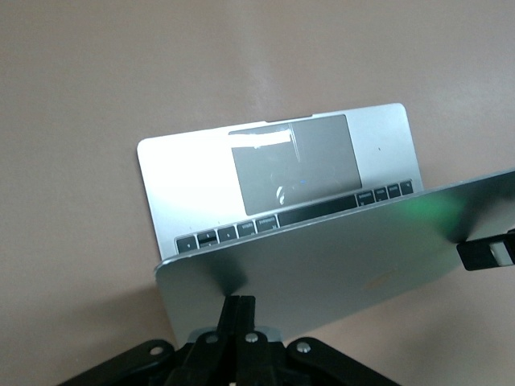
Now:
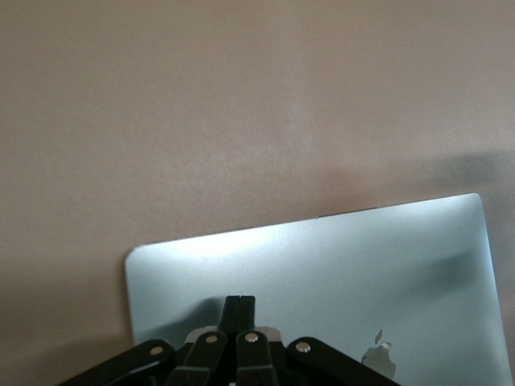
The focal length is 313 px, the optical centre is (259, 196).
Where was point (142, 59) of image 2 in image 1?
[135, 26]
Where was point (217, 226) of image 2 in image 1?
[194, 129]
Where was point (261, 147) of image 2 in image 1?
[220, 77]
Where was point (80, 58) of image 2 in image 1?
[97, 30]
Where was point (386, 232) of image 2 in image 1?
[321, 131]
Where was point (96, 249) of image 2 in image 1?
[120, 144]
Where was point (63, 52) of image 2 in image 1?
[87, 27]
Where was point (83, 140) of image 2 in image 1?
[105, 80]
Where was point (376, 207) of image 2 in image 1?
[313, 115]
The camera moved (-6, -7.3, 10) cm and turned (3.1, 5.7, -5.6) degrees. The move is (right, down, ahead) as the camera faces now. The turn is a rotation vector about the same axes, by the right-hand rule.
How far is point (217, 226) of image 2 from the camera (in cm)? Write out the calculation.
In image 1: (194, 129)
Lens distortion: small
With the camera's turn undone = (194, 129) rotated by (-3.1, -5.7, 5.6) degrees = (168, 137)
Shift in y = 137 - 226 = -89 px
Pixels from centre = 137 - 196 = -59 px
Depth = (focal length × move down - pixels from centre × move ahead) / shift = (313 × (-7.3) - (-59) × 10) / (-89) = (-2284.9 - (-590)) / (-89) = -1694.9 / (-89) = 19.0 cm
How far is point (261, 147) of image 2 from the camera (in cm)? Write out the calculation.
In image 1: (220, 77)
Lens distortion: small
With the camera's turn undone = (220, 77) rotated by (-3.1, -5.7, 5.6) degrees = (200, 90)
Shift in x = 200 - 261 = -61 px
Pixels from centre = 200 - 259 = -59 px
Depth = (focal length × move right - pixels from centre × move ahead) / shift = (313 × (-6) - (-59) × 10) / (-61) = (-1878 - (-590)) / (-61) = -1288 / (-61) = 21.1 cm
